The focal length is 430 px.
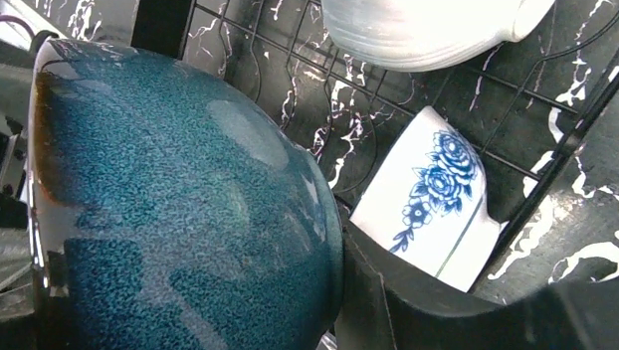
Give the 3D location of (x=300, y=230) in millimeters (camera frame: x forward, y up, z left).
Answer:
(93, -12, 2)

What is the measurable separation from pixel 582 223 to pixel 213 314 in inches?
9.16

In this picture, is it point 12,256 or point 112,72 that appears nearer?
point 112,72

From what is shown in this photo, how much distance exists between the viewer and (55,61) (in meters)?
0.084

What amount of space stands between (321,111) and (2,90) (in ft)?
0.667

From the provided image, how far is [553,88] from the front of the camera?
238 mm

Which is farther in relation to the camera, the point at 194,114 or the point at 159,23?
the point at 159,23

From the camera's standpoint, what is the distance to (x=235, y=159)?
0.088 metres

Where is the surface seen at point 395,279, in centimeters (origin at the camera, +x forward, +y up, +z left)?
(8.9, -2.1, -1.7)

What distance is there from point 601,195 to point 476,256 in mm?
91

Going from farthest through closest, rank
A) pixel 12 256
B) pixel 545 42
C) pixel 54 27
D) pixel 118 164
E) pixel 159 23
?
pixel 54 27
pixel 159 23
pixel 545 42
pixel 12 256
pixel 118 164

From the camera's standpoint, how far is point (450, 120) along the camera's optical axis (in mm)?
270

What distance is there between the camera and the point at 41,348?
0.058 metres

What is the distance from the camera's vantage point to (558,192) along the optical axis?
0.245 metres

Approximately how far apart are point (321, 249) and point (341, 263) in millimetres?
16

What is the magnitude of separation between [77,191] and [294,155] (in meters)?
0.053

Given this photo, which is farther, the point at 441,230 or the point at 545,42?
the point at 545,42

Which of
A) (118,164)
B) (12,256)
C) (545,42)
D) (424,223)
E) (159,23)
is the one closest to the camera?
(118,164)

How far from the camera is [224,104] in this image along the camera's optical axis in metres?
0.099

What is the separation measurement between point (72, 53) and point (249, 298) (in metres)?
0.064

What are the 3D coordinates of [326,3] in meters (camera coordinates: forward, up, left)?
(0.174, 0.069, -0.007)

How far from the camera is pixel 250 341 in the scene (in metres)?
0.078

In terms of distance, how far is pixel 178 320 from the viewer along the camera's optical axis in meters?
0.070
